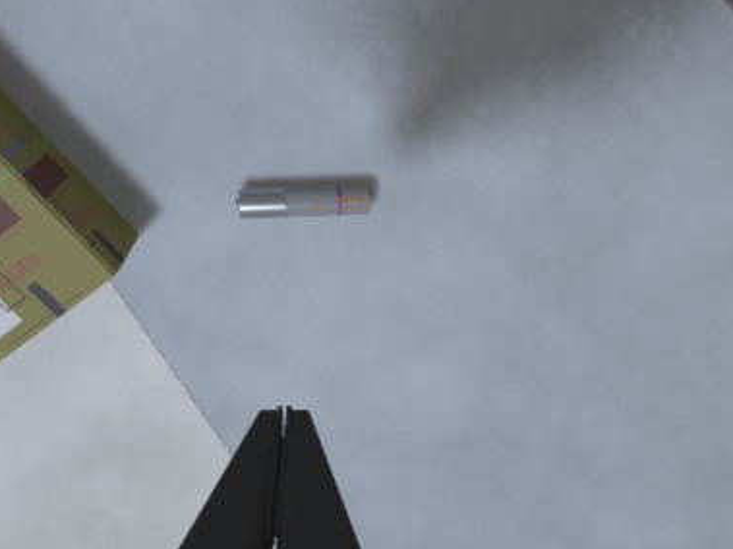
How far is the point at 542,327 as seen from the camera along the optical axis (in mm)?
279

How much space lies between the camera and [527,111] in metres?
0.240

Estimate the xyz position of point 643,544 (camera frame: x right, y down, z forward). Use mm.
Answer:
(119, 116, 331)

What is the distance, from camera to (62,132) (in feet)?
0.769

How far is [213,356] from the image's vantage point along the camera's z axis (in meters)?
0.277

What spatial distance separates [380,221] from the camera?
0.837 ft

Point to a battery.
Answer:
(304, 202)

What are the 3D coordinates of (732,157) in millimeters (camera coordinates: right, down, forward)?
(125, -40, 251)

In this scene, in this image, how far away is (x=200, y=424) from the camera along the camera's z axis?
0.290 m

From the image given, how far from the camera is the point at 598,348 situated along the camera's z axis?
0.932ft

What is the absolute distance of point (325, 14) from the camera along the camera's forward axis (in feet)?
0.728
